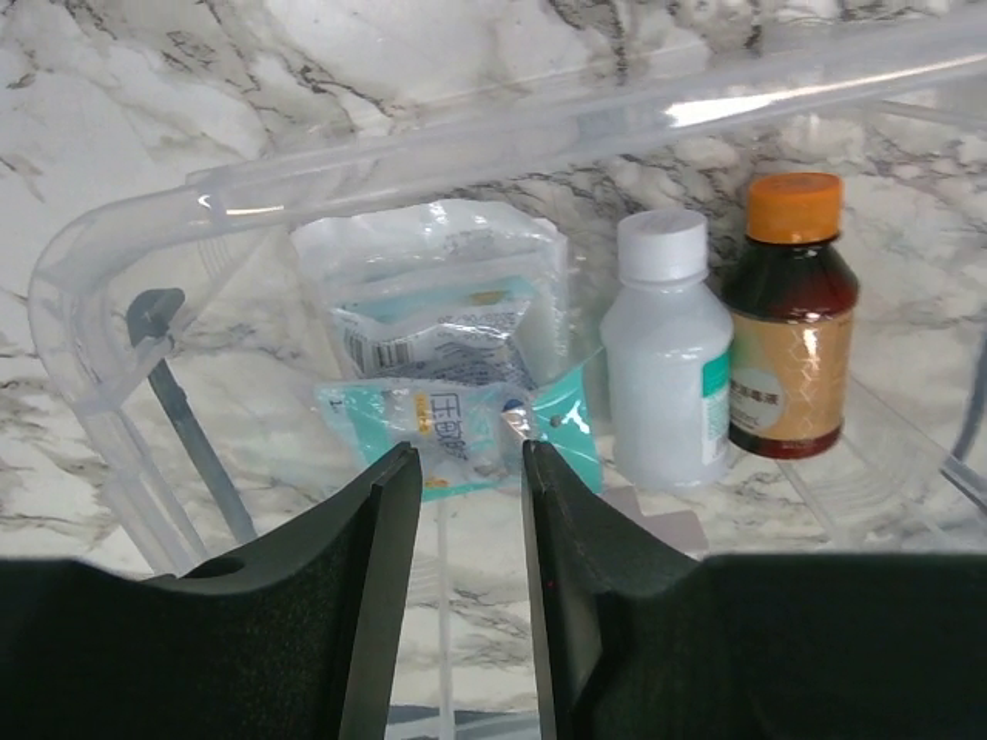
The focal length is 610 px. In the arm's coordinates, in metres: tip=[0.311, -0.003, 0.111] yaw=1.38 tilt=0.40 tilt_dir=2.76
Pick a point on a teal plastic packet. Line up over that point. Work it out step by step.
Teal plastic packet: pixel (464, 430)
Where the gripper would land: (461, 353)
Gap right in the image ≈ 0.000 m
Gap up in the image ≈ -0.021 m
Image right, in the arm's axes = (cos(yaw), sin(yaw)) = (cos(1.38), sin(1.38)) = (0.190, 0.982)
Image up, in the arm's axes = (-sin(yaw), cos(yaw)) = (-0.982, 0.190)
Move = gap right · image right + gap up · image up = 0.000 · (0.190, 0.982) + (-0.021) · (-0.982, 0.190) = (0.021, -0.004) m
New position = tip + move = (0.311, -0.003) + (0.021, -0.004) = (0.332, -0.007) m
Distance to move = √(0.021² + (-0.004)²) = 0.021 m
Lined up to begin with (within 0.02 m)? 0.021 ≥ 0.02, so no
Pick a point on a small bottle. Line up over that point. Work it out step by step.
Small bottle: pixel (666, 330)
Where the gripper would land: (461, 353)
Gap right in the image ≈ 0.067 m
Gap up in the image ≈ 0.007 m
Image right, in the arm's axes = (cos(yaw), sin(yaw)) = (cos(1.38), sin(1.38)) = (0.190, 0.982)
Image up, in the arm's axes = (-sin(yaw), cos(yaw)) = (-0.982, 0.190)
Move = gap right · image right + gap up · image up = 0.067 · (0.190, 0.982) + 0.007 · (-0.982, 0.190) = (0.006, 0.067) m
New position = tip + move = (0.311, -0.003) + (0.006, 0.067) = (0.317, 0.064) m
Distance to move = √(0.006² + 0.067²) = 0.067 m
Lined up to begin with (within 0.02 m)? 0.067 ≥ 0.02, so no
